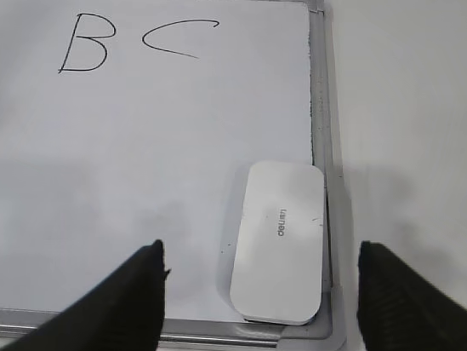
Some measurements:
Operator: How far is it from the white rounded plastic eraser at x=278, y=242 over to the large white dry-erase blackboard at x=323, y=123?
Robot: 6.6 inches
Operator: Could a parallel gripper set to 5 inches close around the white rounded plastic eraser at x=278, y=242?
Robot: Yes
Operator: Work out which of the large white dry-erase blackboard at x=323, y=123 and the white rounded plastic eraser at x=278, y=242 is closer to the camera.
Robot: The white rounded plastic eraser
